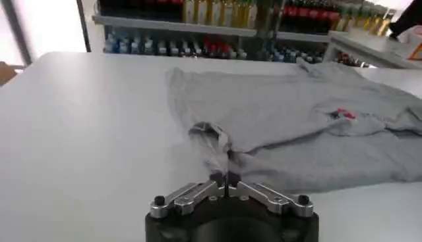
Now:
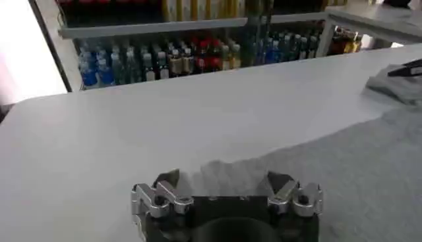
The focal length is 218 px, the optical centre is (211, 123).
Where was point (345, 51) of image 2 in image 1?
hidden
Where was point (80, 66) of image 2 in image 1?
[105, 48]
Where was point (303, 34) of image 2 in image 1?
[309, 53]
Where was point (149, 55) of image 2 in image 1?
[164, 49]
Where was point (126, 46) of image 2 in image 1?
[147, 38]
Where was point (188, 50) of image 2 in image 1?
[199, 51]
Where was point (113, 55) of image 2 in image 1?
[133, 44]
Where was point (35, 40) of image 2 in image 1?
[75, 24]
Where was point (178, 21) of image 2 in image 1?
[194, 24]
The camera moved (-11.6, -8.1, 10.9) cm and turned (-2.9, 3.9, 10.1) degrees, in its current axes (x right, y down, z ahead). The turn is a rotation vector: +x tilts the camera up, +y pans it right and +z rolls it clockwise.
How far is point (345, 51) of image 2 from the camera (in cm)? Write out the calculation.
Same point in image 1: hidden, so can't triangulate
Estimated depth ≈ 157.1 cm
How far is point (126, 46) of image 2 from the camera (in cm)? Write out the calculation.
Same point in image 1: (147, 38)
Lens distortion: small
Without the rotation = (147, 38) rotated by (2.9, -3.9, -10.1) degrees = (113, 37)
Shift in x = 113 - 126 = -13 px
Pixels from centre = 113 - 211 = -98 px
Depth = (focal length * move right - pixels from centre * move ahead) / shift = (218 * (-11.6) - (-98) * 10.9) / (-13) = (-2528.8 - (-1068.2)) / (-13) = -1460.6 / (-13) = 112.4 cm
